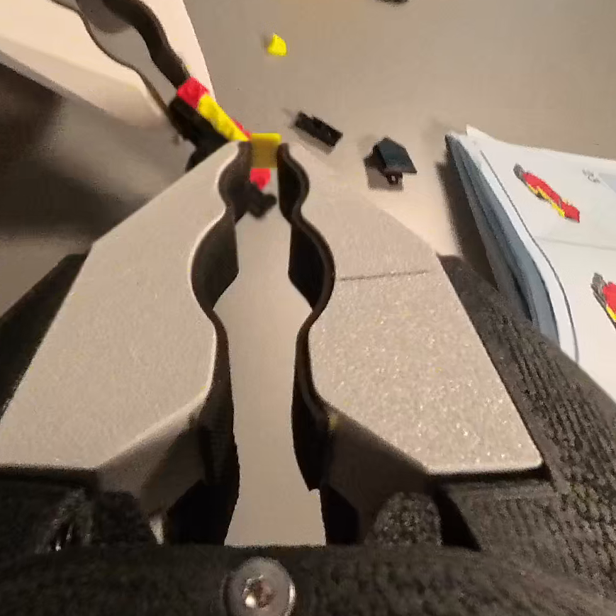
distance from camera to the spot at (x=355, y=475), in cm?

Roughly 7.7 cm.

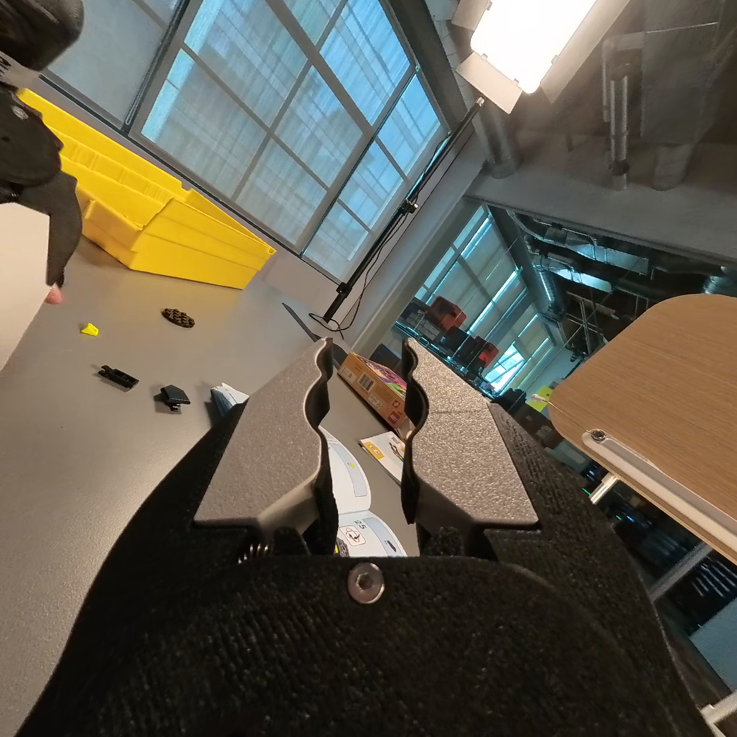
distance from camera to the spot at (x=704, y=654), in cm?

Roughly 286.7 cm.

